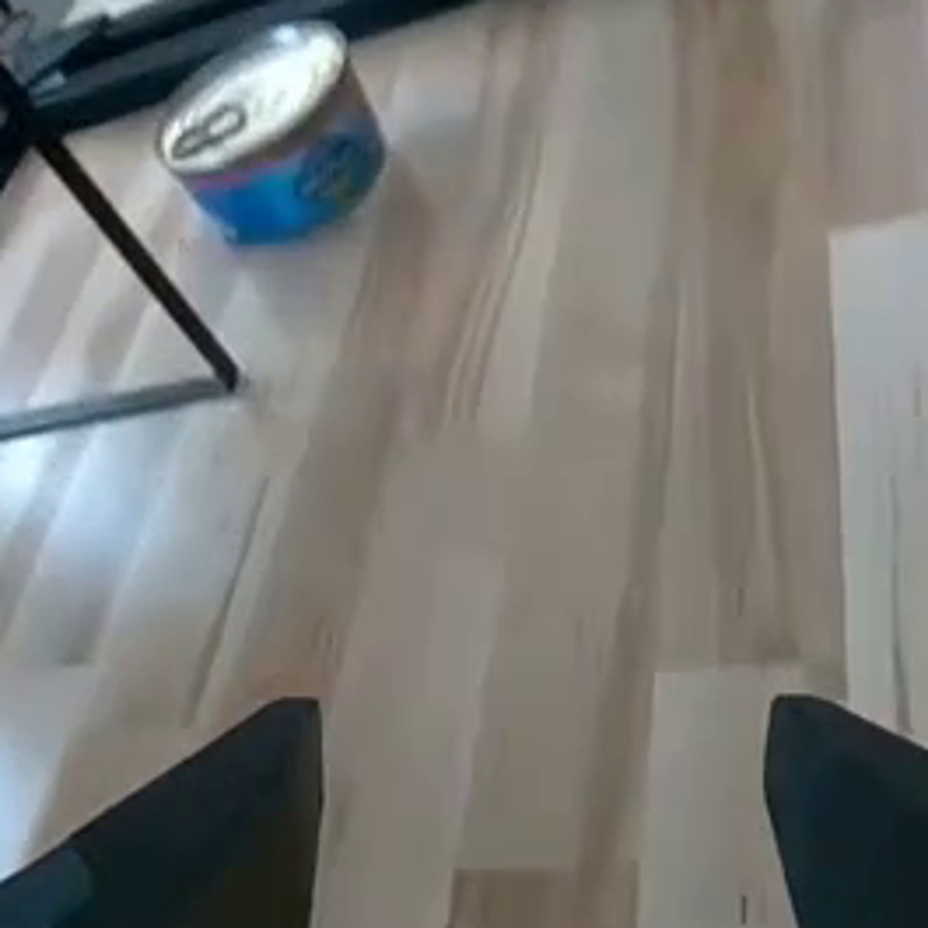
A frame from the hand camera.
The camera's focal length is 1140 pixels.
> Is the width of the blue-labelled tin at (274,148) under 7 inches?
[A] No
[B] Yes
B
> hey, quick one: which side does the blue-labelled tin at (274,148) need to scoot toward to be centred horizontally in the picture?
[A] left
[B] right
B
